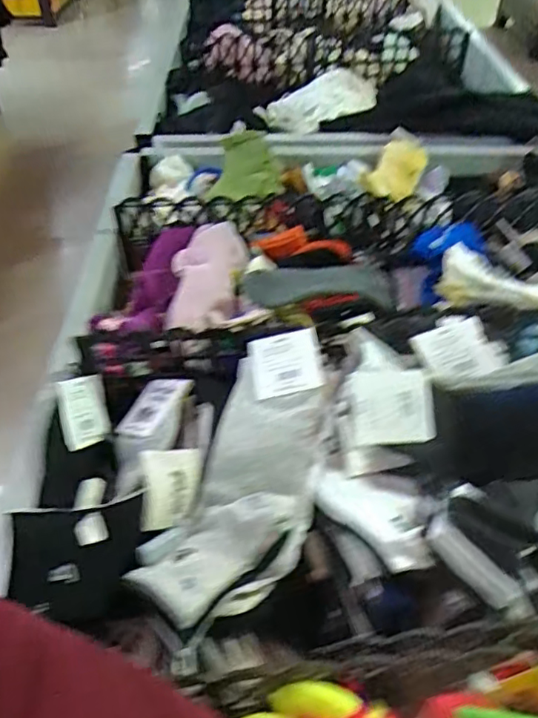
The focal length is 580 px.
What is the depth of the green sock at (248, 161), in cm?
93.9
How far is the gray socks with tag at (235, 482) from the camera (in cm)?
50.7
